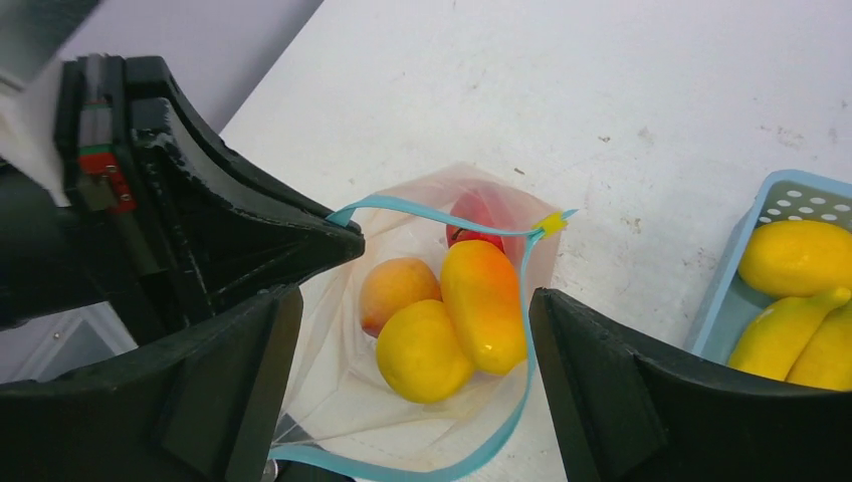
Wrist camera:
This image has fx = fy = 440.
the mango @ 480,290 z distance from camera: 29.3 centimetres
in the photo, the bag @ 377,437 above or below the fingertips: below
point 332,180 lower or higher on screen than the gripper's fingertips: higher
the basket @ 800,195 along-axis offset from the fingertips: 14.8 centimetres
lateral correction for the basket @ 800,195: right
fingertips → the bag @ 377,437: 32.0 centimetres
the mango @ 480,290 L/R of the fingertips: right
